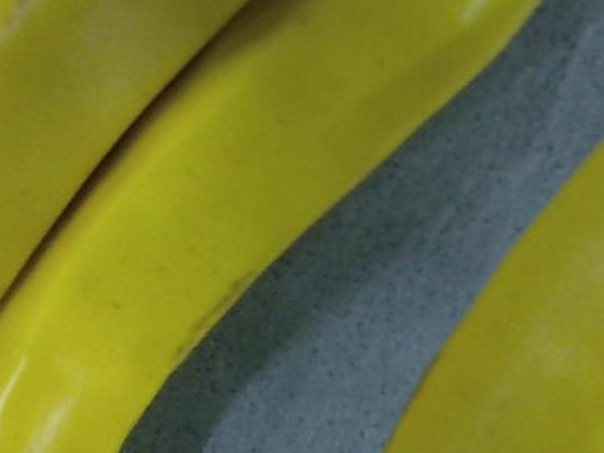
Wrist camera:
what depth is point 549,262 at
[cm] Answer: 9.2cm.
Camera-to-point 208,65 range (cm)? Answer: 13.6cm.
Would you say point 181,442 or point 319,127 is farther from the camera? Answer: Point 181,442.
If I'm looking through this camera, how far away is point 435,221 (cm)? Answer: 17.3cm.
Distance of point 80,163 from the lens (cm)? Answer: 13.9cm.
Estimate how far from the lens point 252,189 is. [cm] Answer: 14.1cm.
